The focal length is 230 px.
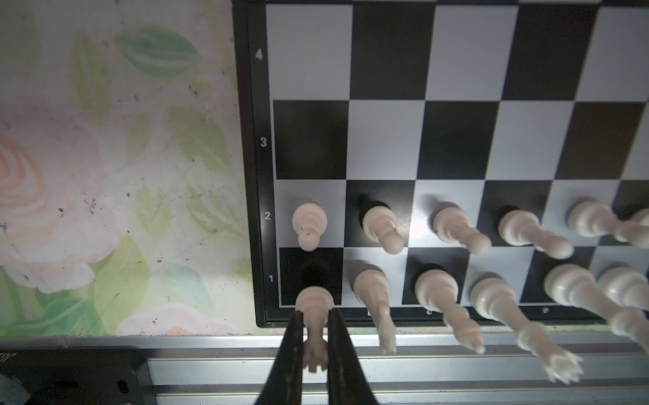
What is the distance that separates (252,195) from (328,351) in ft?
0.217

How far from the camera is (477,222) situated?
0.358 ft

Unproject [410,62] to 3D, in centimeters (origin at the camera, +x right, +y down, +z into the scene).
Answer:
(3.8, -5.0, 9.2)

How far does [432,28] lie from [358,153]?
0.172 ft

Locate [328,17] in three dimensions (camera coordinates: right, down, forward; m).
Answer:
(0.004, -0.064, 0.087)

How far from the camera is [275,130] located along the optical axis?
0.320 feet

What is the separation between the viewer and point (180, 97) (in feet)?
0.356

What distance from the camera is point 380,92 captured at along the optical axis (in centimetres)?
9.4

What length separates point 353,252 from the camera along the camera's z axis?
0.112 m

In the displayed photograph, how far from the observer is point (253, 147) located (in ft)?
0.327

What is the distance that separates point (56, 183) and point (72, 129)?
30 mm

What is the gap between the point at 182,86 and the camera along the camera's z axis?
0.107 metres

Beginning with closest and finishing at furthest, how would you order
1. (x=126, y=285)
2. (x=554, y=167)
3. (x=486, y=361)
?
(x=554, y=167), (x=126, y=285), (x=486, y=361)

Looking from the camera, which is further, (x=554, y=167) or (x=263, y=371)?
(x=263, y=371)

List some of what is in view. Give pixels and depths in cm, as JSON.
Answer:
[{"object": "board", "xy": [386, 52], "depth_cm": 9.1}, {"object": "white rook", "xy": [313, 298], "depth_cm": 10.0}]

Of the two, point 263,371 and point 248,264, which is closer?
point 248,264

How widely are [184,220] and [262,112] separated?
0.073 meters

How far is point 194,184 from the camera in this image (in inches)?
4.70
